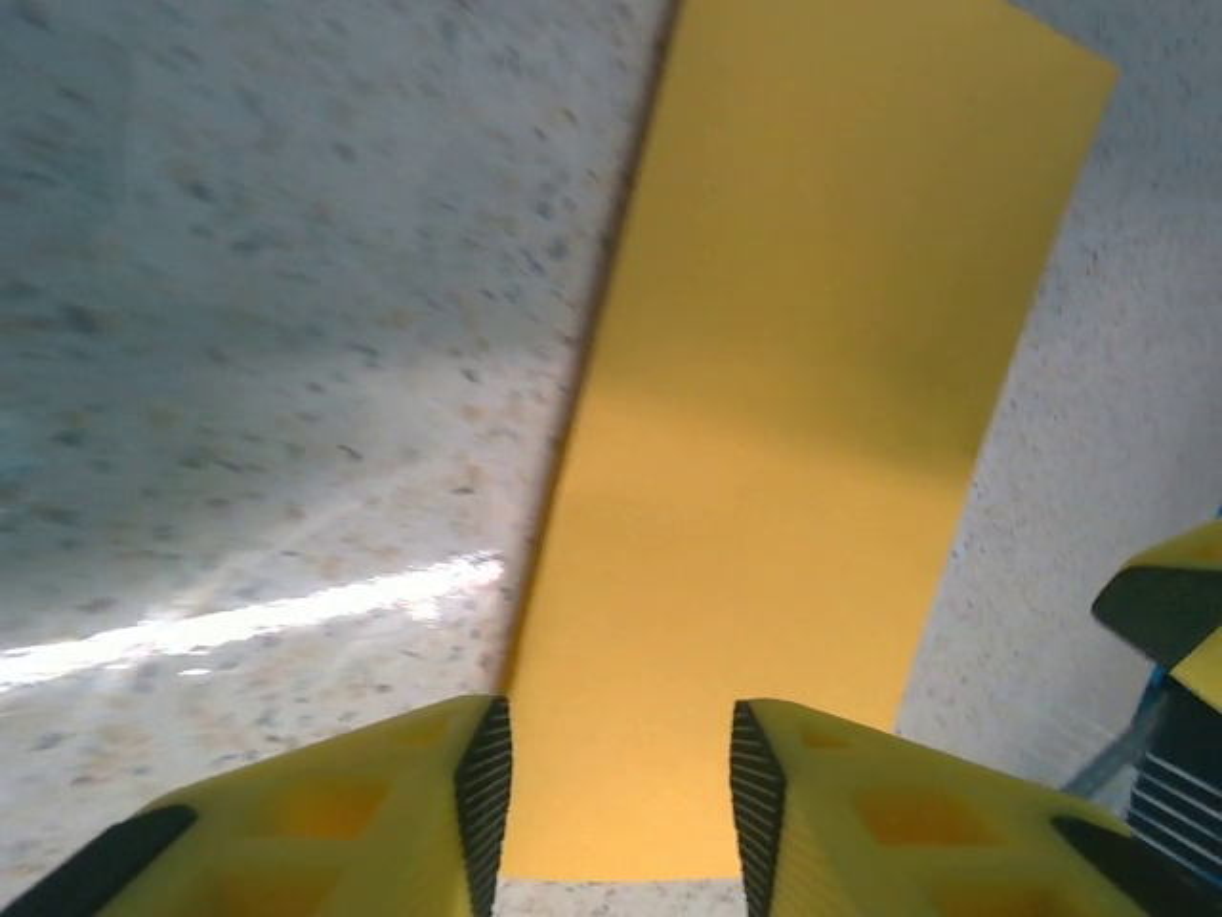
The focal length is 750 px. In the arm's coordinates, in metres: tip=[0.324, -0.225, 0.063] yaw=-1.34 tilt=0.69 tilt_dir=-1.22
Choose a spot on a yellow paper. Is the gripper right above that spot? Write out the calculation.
Yellow paper: at (860, 170)
Spot straight below the gripper: (435, 562)
Error right in the image ≈ 0.099 m
Error up in the image ≈ 0.064 m
Image right, in the arm's axes = (cos(yaw), sin(yaw)) = (cos(-1.34), sin(-1.34)) = (0.229, -0.973)
Image up, in the arm's axes = (-sin(yaw), cos(yaw)) = (0.973, 0.229)
Move = error right * image right + error up * image up = 0.099 * (0.229, -0.973) + 0.064 * (0.973, 0.229) = (0.085, -0.082) m
Target = tip + move = (0.324, -0.225) + (0.085, -0.082) = (0.409, -0.307) m
Length of the move = sqrt(0.085^2 + (-0.082)^2) = 0.118 m
Lined up (within 0.02 m)? 0.118 >= 0.02, so no
